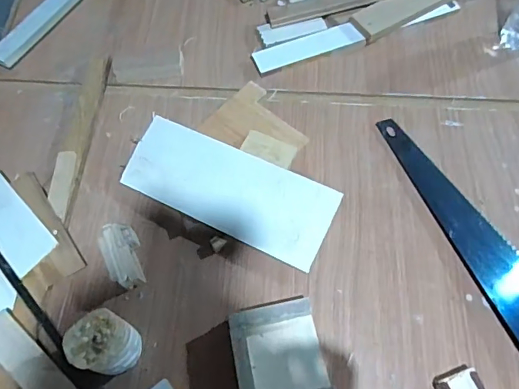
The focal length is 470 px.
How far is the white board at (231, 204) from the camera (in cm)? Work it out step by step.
Edges: (135, 145), (327, 233)
Physical size ≈ 30.7 cm
Size in pixels = √((327 − 135)² + (233 − 145)²) = 211 px
Distance from the camera = focal length × physical size ÷ size in pixels = 470 × 30.7 ÷ 211 = 68.4 cm
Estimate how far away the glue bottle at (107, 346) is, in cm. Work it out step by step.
Edges: (62, 342), (142, 342)
Physical size ≈ 9.7 cm
Size in pixels = 142 − 62 = 80 px
Distance from the camera = focal length × physical size ÷ size in pixels = 470 × 9.7 ÷ 80 = 57.0 cm
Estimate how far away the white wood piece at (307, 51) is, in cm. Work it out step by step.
Edges: (254, 64), (358, 30)
Physical size ≈ 19.4 cm
Size in pixels = √((358 − 254)² + (64 − 30)²) = 109 px
Distance from the camera = focal length × physical size ÷ size in pixels = 470 × 19.4 ÷ 109 = 83.7 cm
